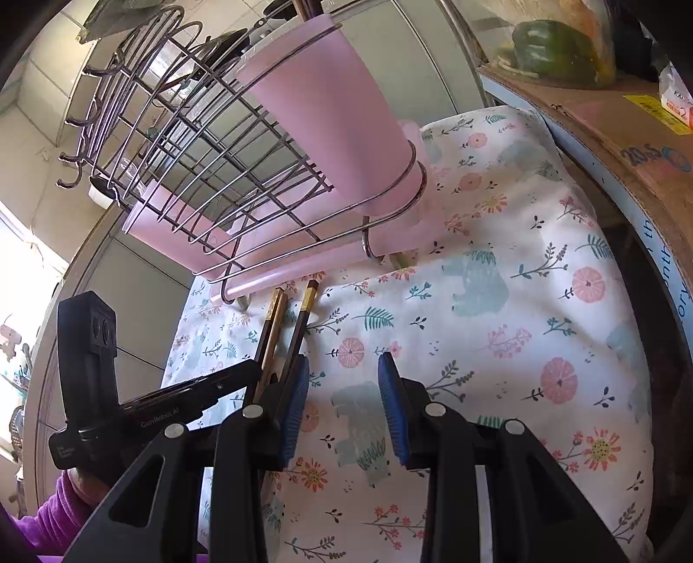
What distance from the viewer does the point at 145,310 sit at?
2.553 feet

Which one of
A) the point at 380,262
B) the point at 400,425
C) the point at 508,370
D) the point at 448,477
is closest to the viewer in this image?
the point at 448,477

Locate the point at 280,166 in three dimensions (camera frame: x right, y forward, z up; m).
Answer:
(-0.245, 0.911, 0.491)

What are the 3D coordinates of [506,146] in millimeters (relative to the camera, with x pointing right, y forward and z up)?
(136, 170, 126)

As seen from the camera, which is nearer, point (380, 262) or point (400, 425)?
point (400, 425)

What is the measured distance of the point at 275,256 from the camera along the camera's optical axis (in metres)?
0.23

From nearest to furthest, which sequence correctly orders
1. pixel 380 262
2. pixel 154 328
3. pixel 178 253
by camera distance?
pixel 380 262, pixel 178 253, pixel 154 328

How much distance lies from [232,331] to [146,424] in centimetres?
16.7

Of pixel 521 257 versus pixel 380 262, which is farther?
pixel 380 262

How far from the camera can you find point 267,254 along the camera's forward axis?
23.3cm

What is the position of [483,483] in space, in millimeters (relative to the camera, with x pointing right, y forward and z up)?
(66, 91, -89)

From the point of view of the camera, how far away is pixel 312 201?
9.17 inches

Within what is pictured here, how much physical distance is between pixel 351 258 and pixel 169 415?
6.18 inches

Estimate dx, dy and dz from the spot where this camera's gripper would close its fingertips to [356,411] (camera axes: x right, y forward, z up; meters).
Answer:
(0.006, 0.024, -0.035)

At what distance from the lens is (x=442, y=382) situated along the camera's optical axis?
134mm

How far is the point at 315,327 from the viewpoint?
0.681 ft

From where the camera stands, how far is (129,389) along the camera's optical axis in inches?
25.13

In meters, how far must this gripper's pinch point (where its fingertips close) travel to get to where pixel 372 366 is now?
0.04

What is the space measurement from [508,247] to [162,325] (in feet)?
3.45

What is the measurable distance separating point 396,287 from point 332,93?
13.2cm

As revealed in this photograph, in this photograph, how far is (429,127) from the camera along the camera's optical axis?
24.1 cm

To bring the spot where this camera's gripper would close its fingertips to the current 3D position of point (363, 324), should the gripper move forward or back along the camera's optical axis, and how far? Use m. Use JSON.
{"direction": "forward", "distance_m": 0.057}

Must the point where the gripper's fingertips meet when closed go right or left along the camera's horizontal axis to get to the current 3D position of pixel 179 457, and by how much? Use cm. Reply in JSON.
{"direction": "left", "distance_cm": 4.8}

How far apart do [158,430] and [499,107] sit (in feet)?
1.28

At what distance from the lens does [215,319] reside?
1.028 ft

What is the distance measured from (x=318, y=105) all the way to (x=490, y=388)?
163 mm
